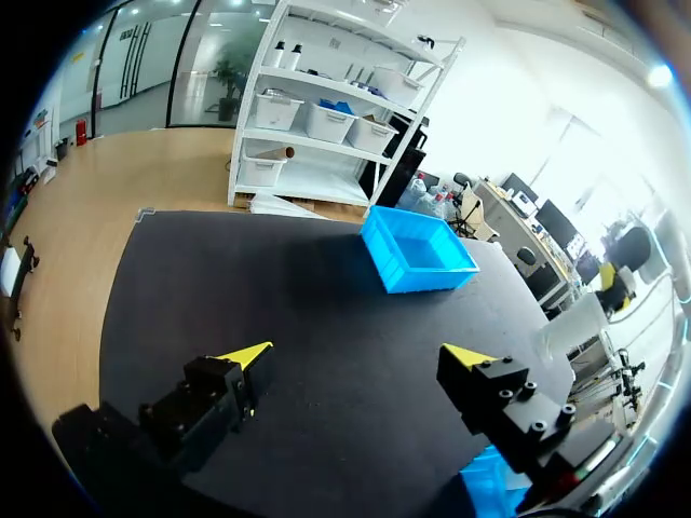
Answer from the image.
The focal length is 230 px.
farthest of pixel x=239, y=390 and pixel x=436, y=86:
Pixel x=436, y=86
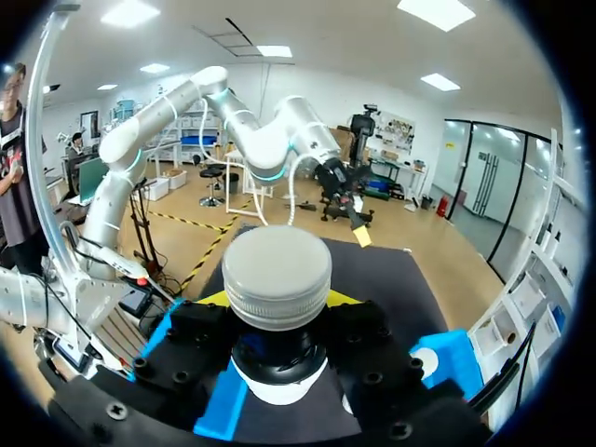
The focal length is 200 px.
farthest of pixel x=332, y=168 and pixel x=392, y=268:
Pixel x=392, y=268
